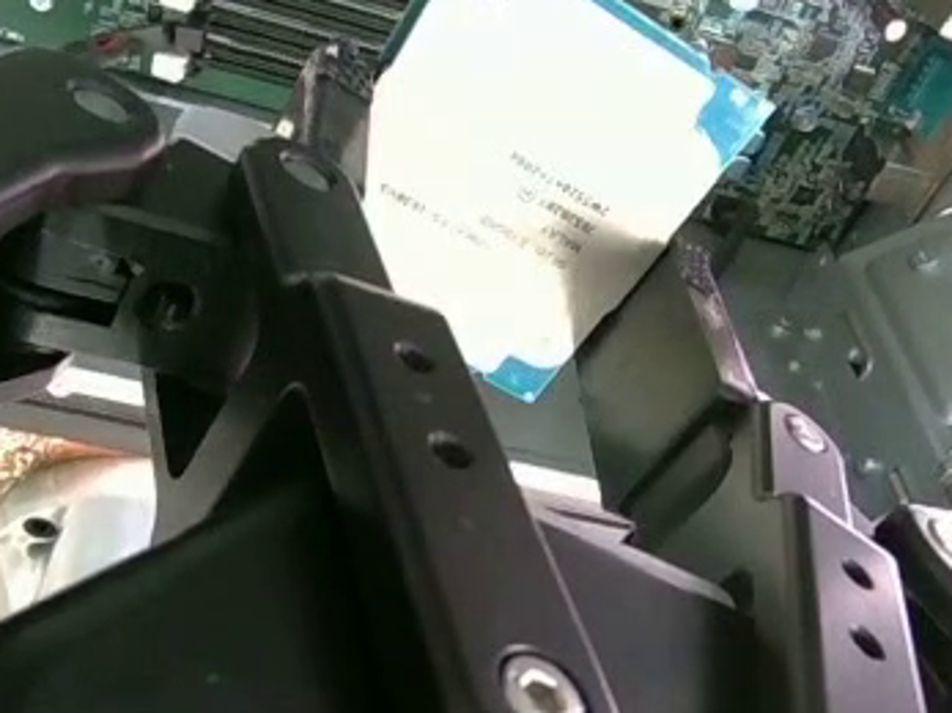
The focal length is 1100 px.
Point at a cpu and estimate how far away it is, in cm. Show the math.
Position in the image: (561, 133)
Edge pixels: (378, 70), (655, 258)
Size in the image = sqrt((655 - 378)^2 + (258 - 70)^2) = 335 px
Actual size: about 4.1 cm
Depth = focal length * actual size / size in the image = 1100 * 4.1 / 335 = 13.5 cm
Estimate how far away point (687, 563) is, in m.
0.107
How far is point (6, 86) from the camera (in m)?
0.092
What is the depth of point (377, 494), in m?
0.069
